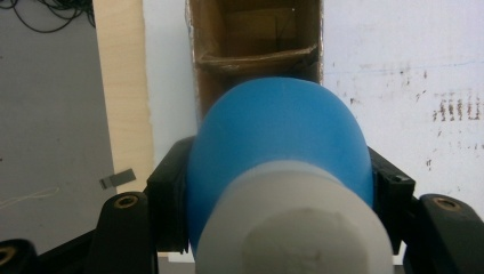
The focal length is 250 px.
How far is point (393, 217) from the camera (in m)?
0.08
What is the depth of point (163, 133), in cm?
39.3
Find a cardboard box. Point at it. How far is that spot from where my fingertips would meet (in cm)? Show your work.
Where the fingertips would meet: at (263, 153), depth ≈ 11.4 cm
Cardboard box: at (256, 37), depth ≈ 34.8 cm
Ahead = object depth - fingertip depth = 34.8 - 11.4 = 23.4 cm
Right of the fingertips ≈ 1.0 cm
Down from the fingertips ≈ -14.8 cm
Total distance = √(ahead² + right² + down²) = √(23.4² + 1.0² + (-14.8)²) = 27.7 cm
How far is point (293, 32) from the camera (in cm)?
34.2
